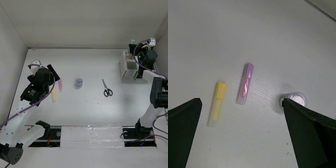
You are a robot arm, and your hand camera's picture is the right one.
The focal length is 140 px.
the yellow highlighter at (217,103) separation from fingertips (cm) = 22
